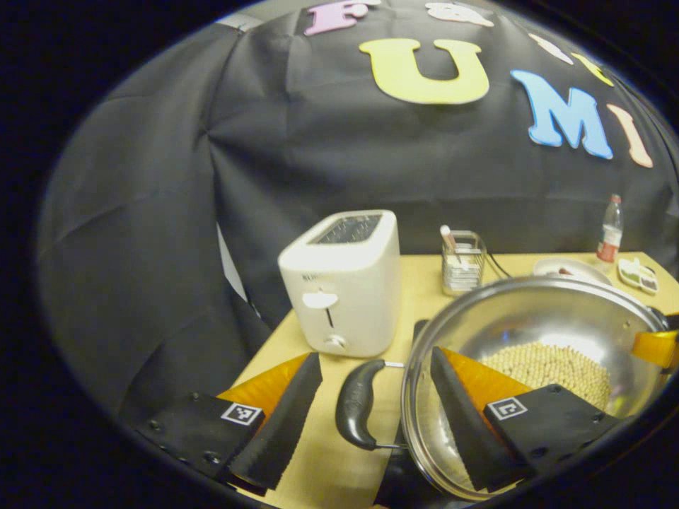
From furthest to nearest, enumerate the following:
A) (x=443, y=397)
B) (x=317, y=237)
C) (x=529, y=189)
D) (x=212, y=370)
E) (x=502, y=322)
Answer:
(x=212, y=370) > (x=529, y=189) > (x=317, y=237) > (x=502, y=322) > (x=443, y=397)

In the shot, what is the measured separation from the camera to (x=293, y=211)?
24.41 inches

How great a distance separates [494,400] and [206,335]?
2.282ft

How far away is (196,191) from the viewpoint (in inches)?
21.39

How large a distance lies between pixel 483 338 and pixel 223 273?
0.693m

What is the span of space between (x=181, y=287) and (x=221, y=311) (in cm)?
16.3

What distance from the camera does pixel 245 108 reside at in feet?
1.650

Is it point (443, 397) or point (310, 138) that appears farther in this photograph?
point (310, 138)

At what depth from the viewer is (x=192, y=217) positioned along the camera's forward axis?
54.0 cm

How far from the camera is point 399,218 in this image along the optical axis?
1.831 feet

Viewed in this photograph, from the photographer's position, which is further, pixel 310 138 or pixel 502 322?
pixel 310 138

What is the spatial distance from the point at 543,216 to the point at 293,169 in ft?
2.331

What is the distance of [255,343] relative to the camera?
2.362ft

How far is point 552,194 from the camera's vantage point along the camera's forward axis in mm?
388

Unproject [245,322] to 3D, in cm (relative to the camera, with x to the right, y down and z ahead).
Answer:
(-33.1, 25.8, 70.0)

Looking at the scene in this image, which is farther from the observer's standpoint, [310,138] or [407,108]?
[310,138]

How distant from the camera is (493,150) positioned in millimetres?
410

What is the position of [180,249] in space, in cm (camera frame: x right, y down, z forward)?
(-43.9, -1.8, 51.0)

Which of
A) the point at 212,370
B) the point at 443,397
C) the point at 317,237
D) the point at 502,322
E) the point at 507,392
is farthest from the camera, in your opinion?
the point at 212,370

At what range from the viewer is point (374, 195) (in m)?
0.546

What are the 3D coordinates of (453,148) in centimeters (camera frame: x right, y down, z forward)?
(26.7, -29.8, 44.0)

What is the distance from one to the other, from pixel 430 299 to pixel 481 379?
34.0 centimetres

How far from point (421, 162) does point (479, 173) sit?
0.506 feet
